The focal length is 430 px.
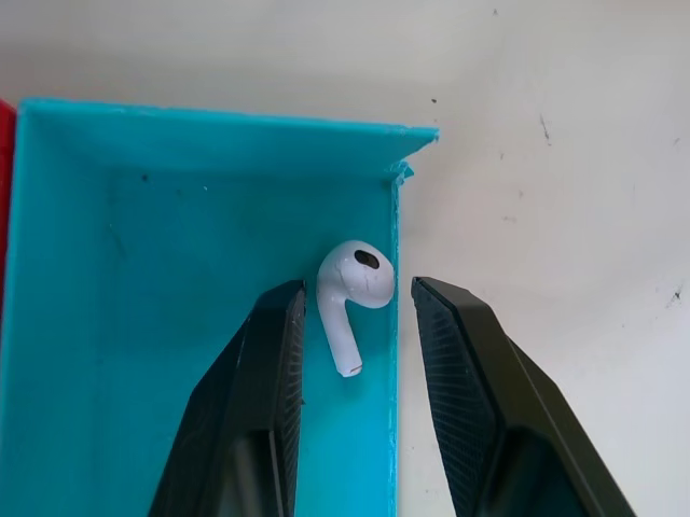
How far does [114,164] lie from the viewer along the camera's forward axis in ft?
0.339

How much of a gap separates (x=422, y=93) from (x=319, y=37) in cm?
3.1

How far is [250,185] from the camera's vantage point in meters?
0.111

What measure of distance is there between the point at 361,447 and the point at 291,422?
49mm

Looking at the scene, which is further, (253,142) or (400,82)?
(400,82)

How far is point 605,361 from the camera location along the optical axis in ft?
0.411

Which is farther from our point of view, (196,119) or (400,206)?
(400,206)

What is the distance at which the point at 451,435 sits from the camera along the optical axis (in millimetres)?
74

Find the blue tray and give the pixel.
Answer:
[163, 270]

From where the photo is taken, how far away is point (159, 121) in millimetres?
78

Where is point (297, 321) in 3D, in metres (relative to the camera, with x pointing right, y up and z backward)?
(-0.008, -0.013, -0.085)

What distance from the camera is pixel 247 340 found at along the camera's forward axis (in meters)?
0.071

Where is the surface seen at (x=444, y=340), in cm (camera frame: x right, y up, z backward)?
(2.0, -1.5, -7.8)

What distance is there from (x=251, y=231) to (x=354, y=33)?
0.060 meters

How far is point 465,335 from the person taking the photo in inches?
2.79

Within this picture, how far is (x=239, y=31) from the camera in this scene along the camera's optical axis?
0.109 meters

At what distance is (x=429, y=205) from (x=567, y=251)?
0.148 feet

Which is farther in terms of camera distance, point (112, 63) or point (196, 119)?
point (112, 63)
